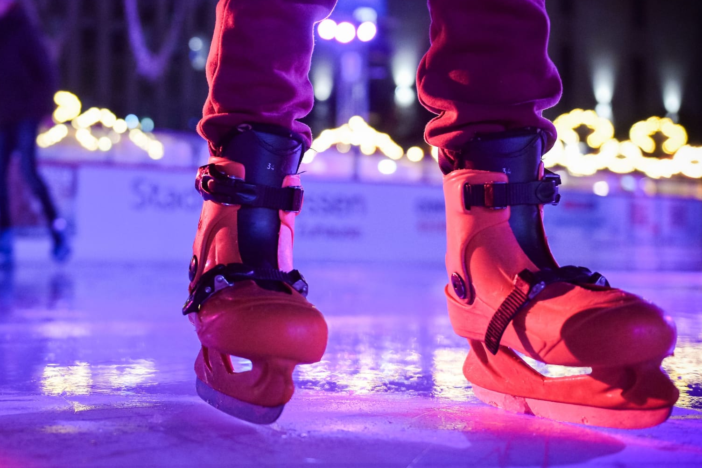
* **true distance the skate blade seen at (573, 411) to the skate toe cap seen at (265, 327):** 0.323 m
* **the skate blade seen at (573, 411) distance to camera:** 0.984 m
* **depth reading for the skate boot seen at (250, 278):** 1.060 m
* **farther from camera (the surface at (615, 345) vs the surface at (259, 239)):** the surface at (259, 239)
